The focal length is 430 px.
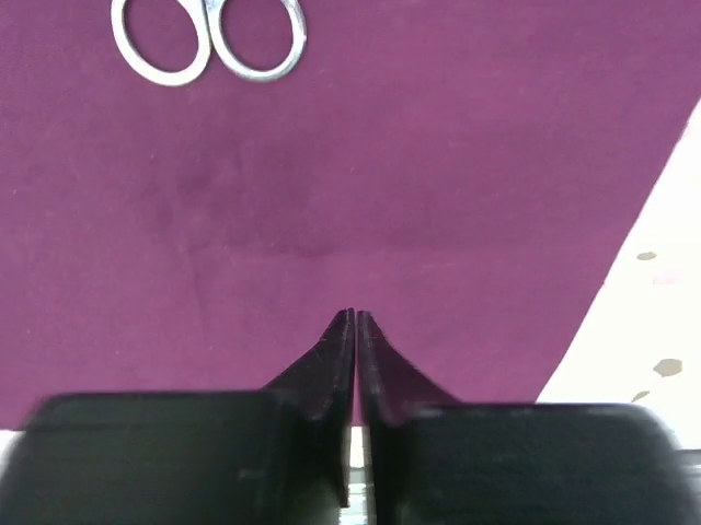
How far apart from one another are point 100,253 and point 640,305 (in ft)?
0.807

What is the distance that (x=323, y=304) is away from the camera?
0.630 feet

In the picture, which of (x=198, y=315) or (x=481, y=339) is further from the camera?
(x=481, y=339)

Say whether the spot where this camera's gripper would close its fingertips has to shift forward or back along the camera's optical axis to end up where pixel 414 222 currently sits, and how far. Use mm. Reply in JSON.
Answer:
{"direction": "forward", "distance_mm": 21}

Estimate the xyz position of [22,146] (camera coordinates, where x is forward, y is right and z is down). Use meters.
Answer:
(0.140, -0.111, -0.041)

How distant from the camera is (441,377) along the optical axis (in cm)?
23.0

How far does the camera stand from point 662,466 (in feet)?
0.101

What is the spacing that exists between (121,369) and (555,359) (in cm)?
22.1

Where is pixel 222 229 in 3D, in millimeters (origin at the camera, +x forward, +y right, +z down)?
(165, -52, -15)

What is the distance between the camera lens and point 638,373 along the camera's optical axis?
0.804 feet

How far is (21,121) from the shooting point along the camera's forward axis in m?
0.136

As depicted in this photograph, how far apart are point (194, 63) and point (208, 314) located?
10.3cm

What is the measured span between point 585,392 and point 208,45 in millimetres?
257

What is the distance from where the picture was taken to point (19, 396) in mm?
212

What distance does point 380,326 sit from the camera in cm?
20.3

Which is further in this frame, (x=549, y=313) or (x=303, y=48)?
(x=549, y=313)

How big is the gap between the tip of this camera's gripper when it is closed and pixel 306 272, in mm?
41

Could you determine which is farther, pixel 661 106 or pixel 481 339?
pixel 481 339

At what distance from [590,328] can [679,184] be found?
0.265 ft

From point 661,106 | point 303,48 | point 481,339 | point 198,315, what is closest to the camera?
point 303,48

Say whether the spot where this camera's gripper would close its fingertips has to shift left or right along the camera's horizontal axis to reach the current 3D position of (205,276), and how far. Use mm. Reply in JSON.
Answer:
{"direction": "left", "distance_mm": 62}

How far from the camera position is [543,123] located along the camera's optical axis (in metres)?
0.151

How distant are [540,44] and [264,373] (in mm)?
181

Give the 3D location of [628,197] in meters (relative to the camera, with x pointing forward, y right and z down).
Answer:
(0.172, 0.108, -0.029)

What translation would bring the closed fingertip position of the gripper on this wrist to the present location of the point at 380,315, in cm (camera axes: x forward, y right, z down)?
(4.9, 1.1, 0.3)

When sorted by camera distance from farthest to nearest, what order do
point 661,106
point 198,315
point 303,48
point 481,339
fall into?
1. point 481,339
2. point 198,315
3. point 661,106
4. point 303,48

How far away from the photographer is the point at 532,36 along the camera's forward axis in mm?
133
